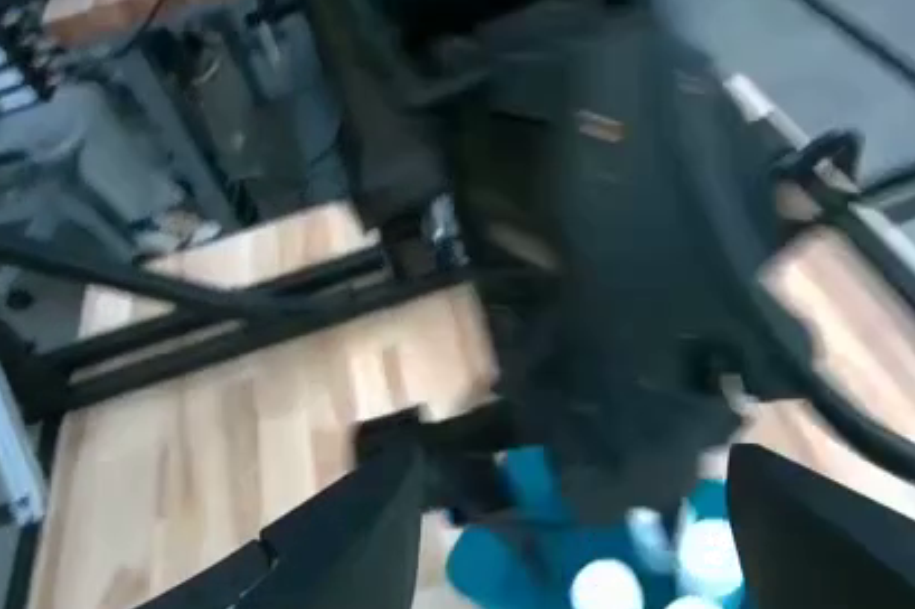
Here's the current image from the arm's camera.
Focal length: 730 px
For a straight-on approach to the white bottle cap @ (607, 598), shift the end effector 0.037m to the right and 0.214m down.
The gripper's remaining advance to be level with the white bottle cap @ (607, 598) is 0.239m.
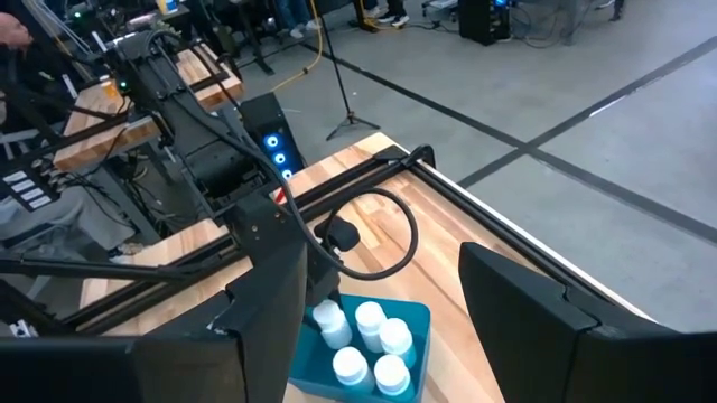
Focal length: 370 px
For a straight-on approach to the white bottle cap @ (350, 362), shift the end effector 0.019m to the left and 0.279m down.
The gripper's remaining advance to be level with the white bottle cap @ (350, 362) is 0.243m.
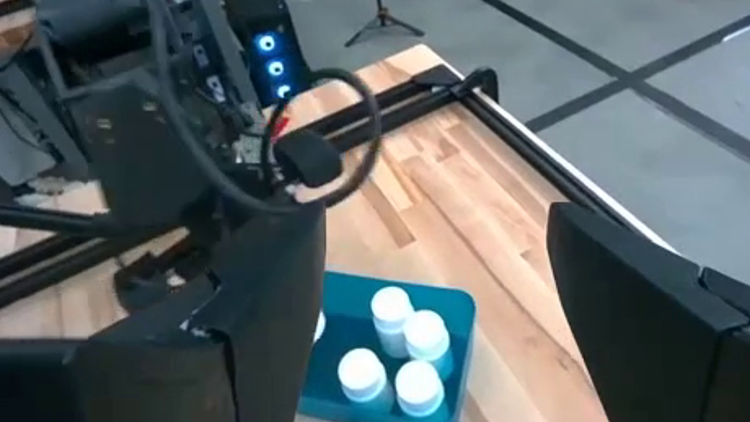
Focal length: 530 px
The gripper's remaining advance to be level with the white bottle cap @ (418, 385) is 0.241m.
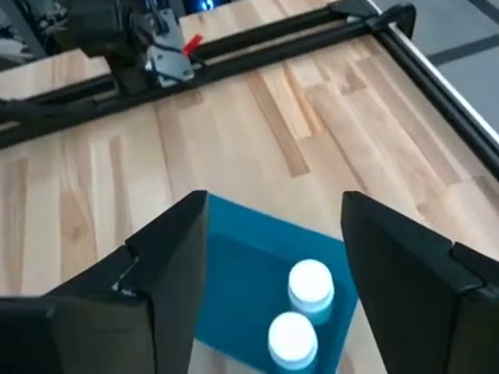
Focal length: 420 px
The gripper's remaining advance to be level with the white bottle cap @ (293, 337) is 0.150m.
